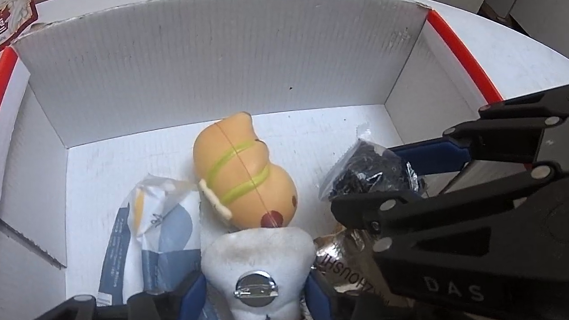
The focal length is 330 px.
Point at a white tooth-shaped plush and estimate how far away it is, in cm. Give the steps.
Pixel: (283, 252)
Opposite edges: (213, 285), (304, 284)
Size in pixels = √((304 - 213)² + (285 - 284)²) = 91 px
Physical size ≈ 4.1 cm
Distance from the camera = focal length · physical size / size in pixels = 330 · 4.1 / 91 = 14.9 cm
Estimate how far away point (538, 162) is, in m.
0.080
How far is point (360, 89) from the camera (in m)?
0.250
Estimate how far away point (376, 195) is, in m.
0.135
